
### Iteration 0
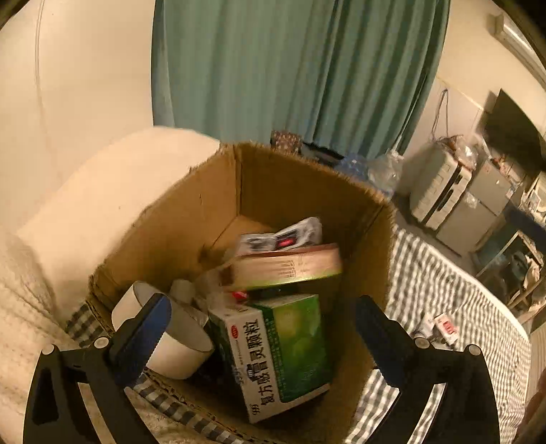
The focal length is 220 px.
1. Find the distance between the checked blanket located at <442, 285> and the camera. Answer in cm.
34.1 cm

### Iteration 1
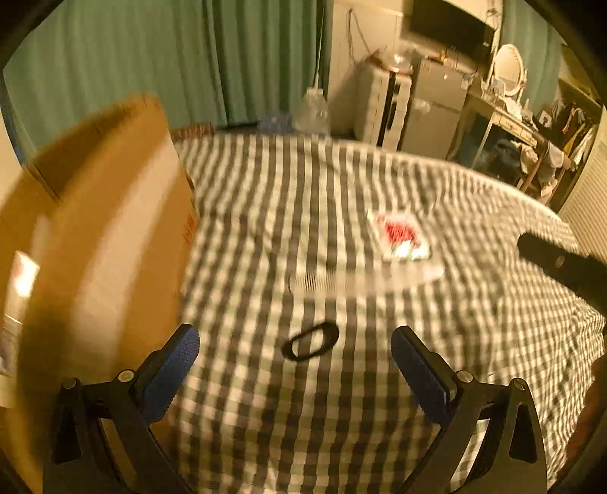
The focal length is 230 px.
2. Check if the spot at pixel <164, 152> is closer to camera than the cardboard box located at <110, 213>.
no
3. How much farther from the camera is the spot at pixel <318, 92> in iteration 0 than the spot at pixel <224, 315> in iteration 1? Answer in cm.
144.2 cm
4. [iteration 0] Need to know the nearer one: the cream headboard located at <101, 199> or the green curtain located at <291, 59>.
the cream headboard
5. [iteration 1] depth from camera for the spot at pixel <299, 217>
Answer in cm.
22.5 cm
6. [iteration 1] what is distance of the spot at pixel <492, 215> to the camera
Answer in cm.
24.1 cm
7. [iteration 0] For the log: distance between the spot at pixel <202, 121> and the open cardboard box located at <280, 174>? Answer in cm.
71.9 cm
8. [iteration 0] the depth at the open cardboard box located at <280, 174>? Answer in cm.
28.3 cm
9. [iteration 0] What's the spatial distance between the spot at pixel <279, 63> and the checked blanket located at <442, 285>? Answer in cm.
122.1 cm
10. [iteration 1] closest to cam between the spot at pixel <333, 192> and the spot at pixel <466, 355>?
the spot at pixel <466, 355>
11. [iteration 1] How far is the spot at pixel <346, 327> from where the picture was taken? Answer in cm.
17.4 cm
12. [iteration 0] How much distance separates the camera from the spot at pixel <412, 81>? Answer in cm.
121.1 cm
